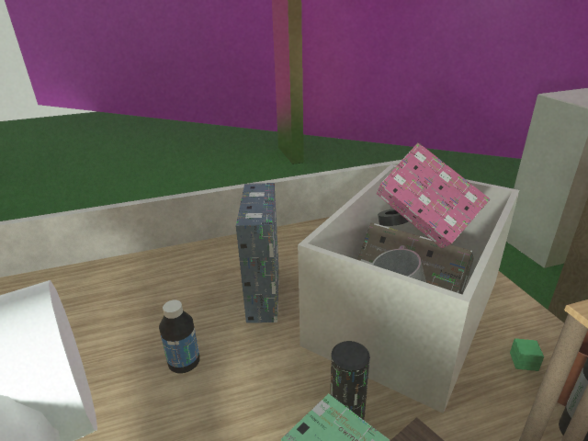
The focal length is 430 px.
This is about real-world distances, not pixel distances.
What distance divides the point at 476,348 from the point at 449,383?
17.5cm

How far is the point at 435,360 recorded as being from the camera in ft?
2.024

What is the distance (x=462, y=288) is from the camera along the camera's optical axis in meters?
0.773

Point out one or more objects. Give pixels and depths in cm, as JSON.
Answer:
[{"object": "bottle", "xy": [178, 338], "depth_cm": 69.4}, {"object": "can", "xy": [350, 375], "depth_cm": 57.2}, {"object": "box", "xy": [258, 252], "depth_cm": 75.2}]

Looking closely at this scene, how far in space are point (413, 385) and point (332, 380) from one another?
0.147 meters

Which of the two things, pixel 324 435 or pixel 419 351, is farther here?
pixel 419 351

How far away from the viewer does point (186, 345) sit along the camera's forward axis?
0.710m

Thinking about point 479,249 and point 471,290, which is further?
point 479,249

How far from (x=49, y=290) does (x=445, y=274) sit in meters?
0.661

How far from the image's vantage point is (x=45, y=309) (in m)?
0.230

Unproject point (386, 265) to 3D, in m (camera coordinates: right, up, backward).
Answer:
(0.164, -0.079, -0.759)

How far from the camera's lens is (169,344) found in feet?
2.295

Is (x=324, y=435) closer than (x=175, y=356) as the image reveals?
Yes

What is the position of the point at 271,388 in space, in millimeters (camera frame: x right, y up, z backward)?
(-37, -275, -702)

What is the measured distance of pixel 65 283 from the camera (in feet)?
3.148

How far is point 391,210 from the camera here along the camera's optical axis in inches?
33.85

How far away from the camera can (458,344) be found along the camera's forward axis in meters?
0.582

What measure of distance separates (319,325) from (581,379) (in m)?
0.377
